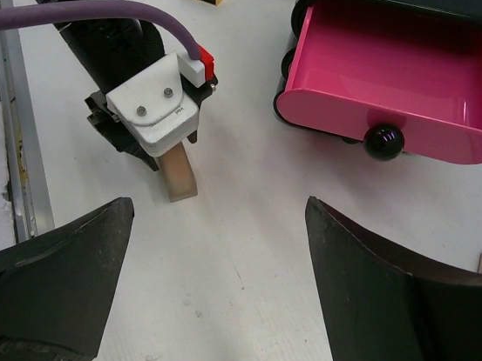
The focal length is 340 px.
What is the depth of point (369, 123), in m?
0.272
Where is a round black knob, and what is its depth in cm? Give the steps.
Location: (384, 142)
Endpoints: (383, 124), (383, 160)
Size in the image = 160 − 124 = 36 px
Actual size ≈ 2.8 cm
Depth = focal length × actual size ÷ size in the image = 340 × 2.8 ÷ 36 = 26.4 cm
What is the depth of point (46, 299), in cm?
8.2
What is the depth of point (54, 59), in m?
0.491
